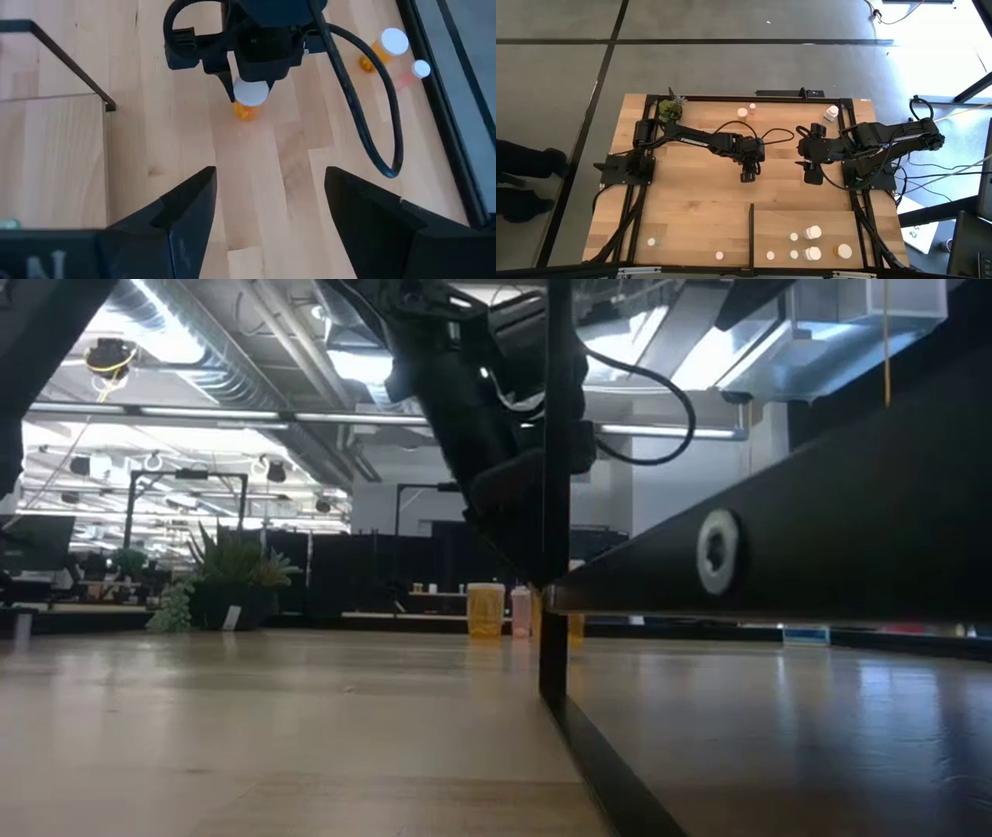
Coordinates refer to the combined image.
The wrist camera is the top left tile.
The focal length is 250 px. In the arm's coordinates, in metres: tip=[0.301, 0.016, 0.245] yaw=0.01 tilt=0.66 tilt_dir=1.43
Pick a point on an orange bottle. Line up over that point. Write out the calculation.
Orange bottle: at (248, 98)
Where the gripper would land: (234, 203)
Offset right in the image ≈ 0.009 m
Offset up in the image ≈ 0.127 m
Image right, in the arm's axes = (cos(yaw), sin(yaw)) = (cos(0.01), sin(0.01)) = (1.000, 0.010)
Image up, in the arm's axes = (-sin(yaw), cos(yaw)) = (-0.010, 1.000)
Move = offset right × image right + offset up × image up = 0.009 × (1.000, 0.010) + 0.127 × (-0.010, 1.000) = (0.008, 0.127) m
Goal = tip + move = (0.301, 0.016) + (0.008, 0.127) = (0.309, 0.143) m
Length of the move = √(0.008² + 0.127²) = 0.127 m
Lined up before the move (within 0.02 m)? 0.127 ≥ 0.02, so no
